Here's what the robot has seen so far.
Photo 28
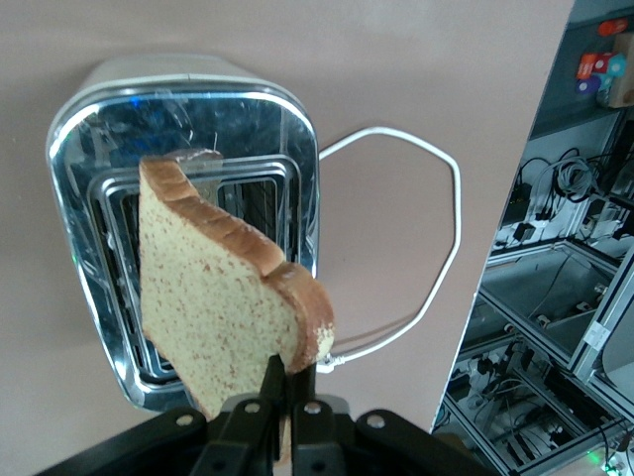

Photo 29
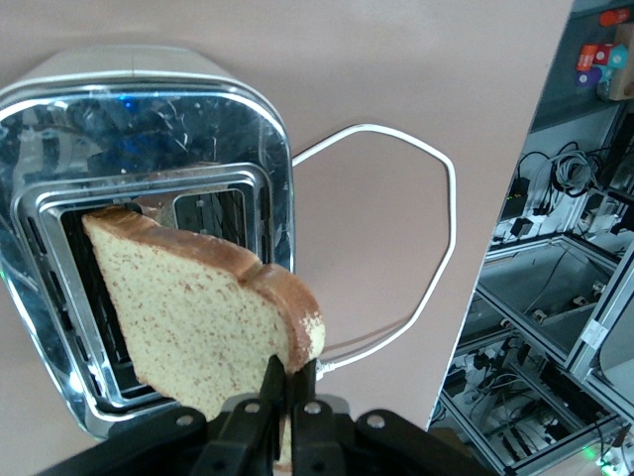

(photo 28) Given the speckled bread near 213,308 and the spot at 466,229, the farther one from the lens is the spot at 466,229.
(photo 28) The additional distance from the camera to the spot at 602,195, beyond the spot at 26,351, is 143.3 centimeters.
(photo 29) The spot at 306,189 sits 43.7 centimeters from the camera.
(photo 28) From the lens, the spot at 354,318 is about 60.0 centimeters away.
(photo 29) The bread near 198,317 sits 17.3 centimeters from the camera.
